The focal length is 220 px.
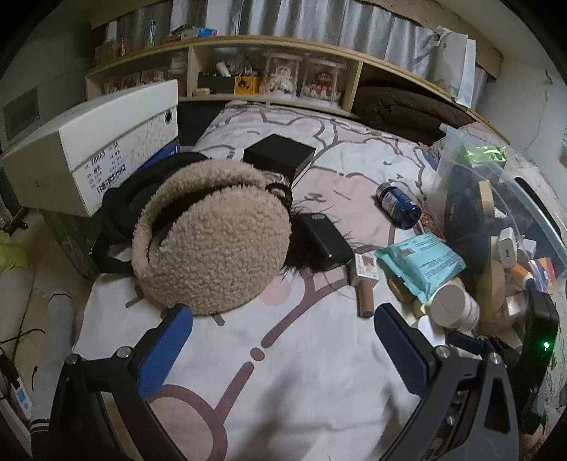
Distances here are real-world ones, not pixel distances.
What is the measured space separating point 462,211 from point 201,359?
43.8 centimetres

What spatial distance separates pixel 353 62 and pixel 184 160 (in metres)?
0.80

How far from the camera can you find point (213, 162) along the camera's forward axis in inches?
6.74

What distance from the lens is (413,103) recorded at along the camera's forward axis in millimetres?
616

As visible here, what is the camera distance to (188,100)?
2.444ft

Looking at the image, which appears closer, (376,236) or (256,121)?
(376,236)

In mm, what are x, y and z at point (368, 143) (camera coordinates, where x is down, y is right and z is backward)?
(-302, 267, -581)

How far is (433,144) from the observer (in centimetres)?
70.6

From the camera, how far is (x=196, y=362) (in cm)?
15.5

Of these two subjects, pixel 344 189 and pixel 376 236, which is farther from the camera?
pixel 344 189

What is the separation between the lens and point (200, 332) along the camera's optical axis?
173 mm

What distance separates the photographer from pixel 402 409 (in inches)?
5.57

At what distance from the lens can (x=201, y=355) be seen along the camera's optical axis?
0.16 meters

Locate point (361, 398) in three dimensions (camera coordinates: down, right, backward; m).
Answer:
(0.143, 0.074, -0.152)

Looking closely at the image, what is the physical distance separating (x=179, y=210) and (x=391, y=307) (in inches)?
7.34

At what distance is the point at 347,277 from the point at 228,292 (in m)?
0.15

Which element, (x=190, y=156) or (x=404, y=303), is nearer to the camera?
(x=404, y=303)

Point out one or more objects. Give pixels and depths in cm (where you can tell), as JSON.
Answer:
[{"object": "bedsheet", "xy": [301, 354], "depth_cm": 17.9}, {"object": "clear container", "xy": [532, 212]}, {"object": "bottle", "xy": [398, 205], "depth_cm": 33.1}, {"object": "fleece hat", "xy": [212, 241], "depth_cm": 14.7}]
